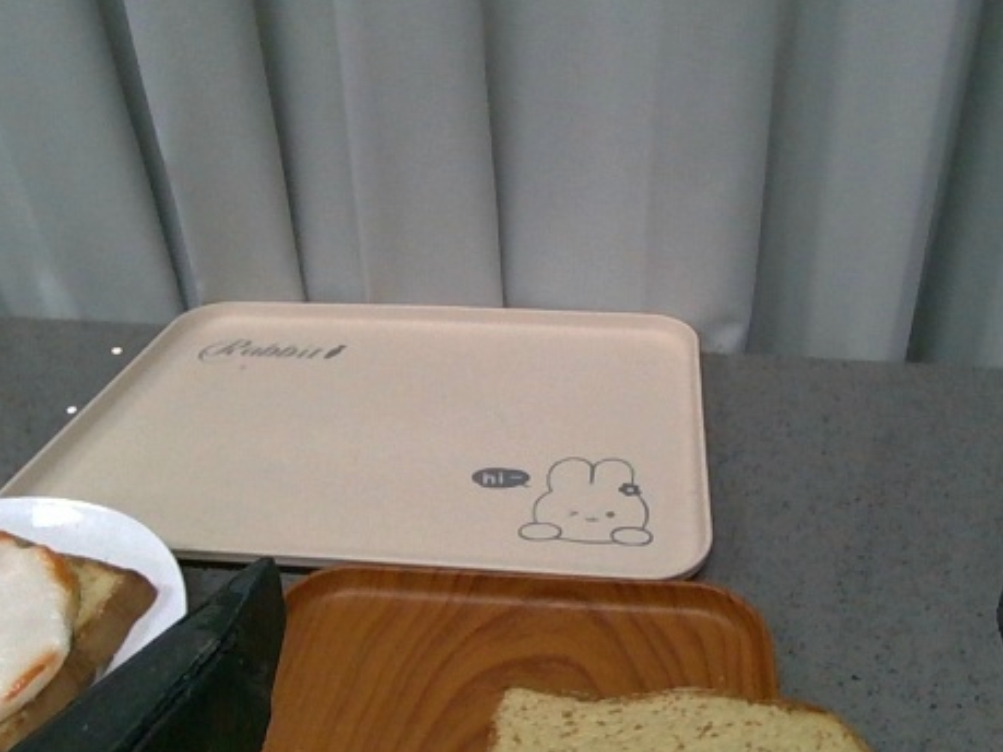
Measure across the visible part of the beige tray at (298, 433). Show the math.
True size ≈ 38.4 cm
Opposite edges: (69, 424), (702, 449)
Apparent size = √((702 − 69)² + (449 − 424)²) = 633 px
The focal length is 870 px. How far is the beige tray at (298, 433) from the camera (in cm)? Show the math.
Distance = focal length × true size ÷ apparent size = 870 × 38.4 ÷ 633 = 52.8 cm
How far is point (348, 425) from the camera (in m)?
0.54
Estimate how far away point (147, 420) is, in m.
0.55
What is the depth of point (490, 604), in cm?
41.0
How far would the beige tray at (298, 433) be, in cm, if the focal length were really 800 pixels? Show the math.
Distance = focal length × true size ÷ apparent size = 800 × 38.4 ÷ 633 = 48.5 cm
